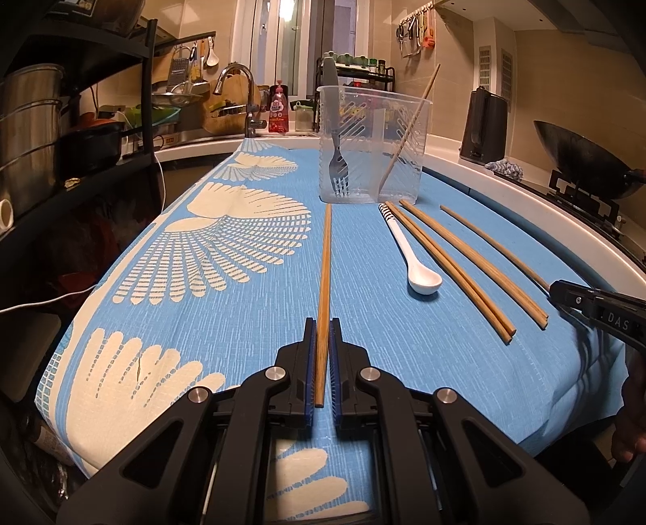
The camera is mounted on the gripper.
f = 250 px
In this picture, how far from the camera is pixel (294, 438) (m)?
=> about 0.078 m
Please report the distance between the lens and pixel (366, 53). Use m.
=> about 1.045 m
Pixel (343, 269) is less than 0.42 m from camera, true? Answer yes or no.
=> yes
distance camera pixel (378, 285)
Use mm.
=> about 171 mm
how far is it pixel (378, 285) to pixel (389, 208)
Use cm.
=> about 15.6 cm
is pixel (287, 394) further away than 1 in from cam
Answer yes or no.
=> yes
